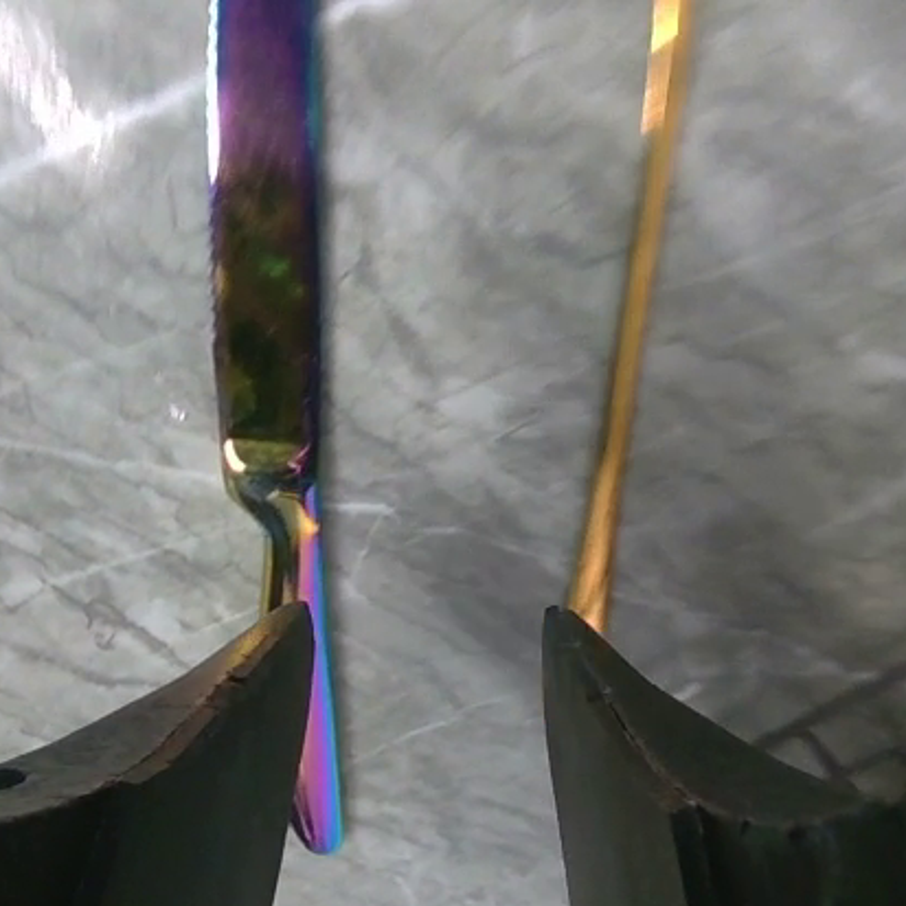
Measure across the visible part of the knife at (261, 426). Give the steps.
Real size ≈ 1.9 cm
Endpoints: (220, 428), (319, 424)
Size in the image = √((319 - 220)² + (428 - 424)²) = 99 px
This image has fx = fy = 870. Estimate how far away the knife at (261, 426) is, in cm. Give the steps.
Depth = focal length · real size / size in the image = 870 · 1.9 / 99 = 16.7 cm
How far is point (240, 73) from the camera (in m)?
0.137
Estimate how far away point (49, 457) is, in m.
0.171
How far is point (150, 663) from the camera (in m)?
0.197
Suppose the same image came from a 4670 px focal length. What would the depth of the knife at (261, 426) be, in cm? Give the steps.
Depth = focal length · real size / size in the image = 4670 · 1.9 / 99 = 89.6 cm
